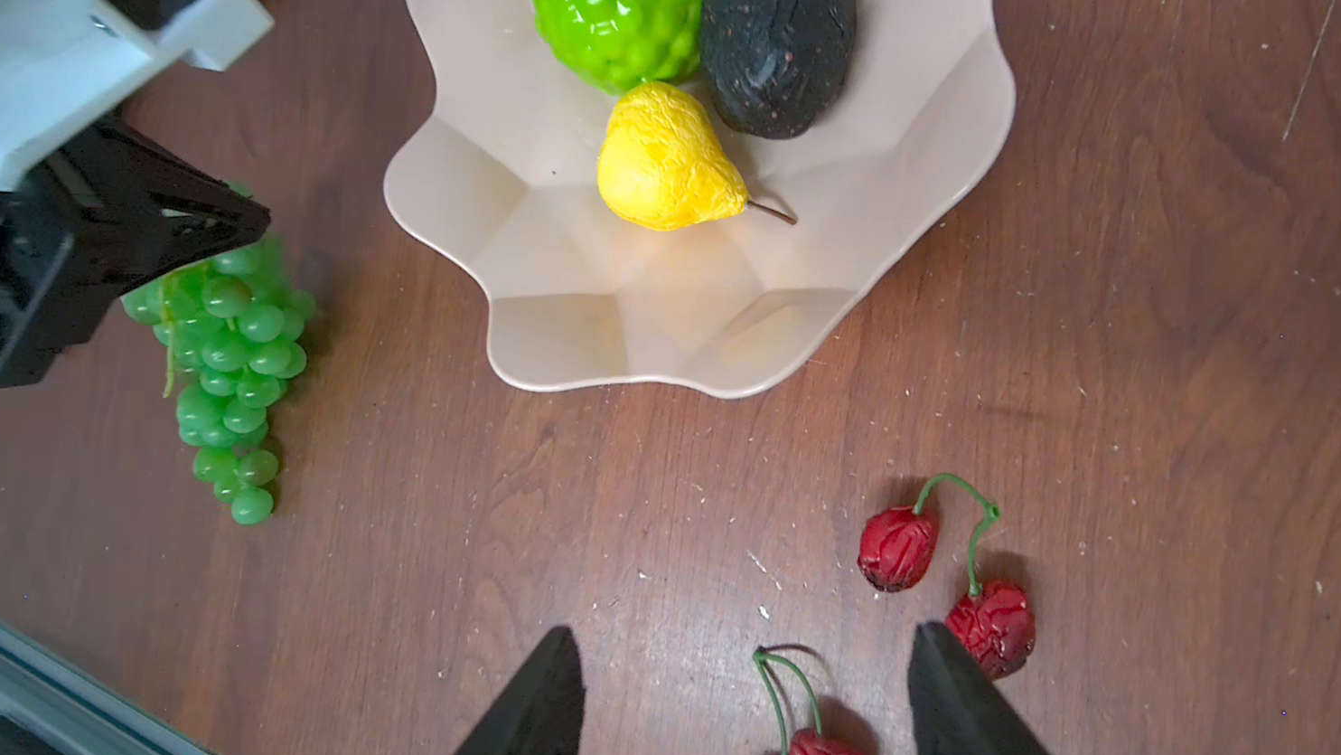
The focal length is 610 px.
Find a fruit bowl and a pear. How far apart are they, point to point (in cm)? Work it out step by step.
Fruit bowl: at (705, 308), depth ≈ 24.5 cm
Pear: at (669, 176), depth ≈ 22.5 cm
Offset across the image ≈ 4.7 cm
Depth offset = 24.5 − 22.5 = 2.0 cm
Distance = √(offset across the image² + depth offset²) = √(4.7² + 2.0²) = 5.1 cm
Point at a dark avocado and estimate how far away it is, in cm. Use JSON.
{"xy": [777, 3], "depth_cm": 20.6}
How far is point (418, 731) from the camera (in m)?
0.303
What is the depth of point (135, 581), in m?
0.393
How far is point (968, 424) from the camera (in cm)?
23.1
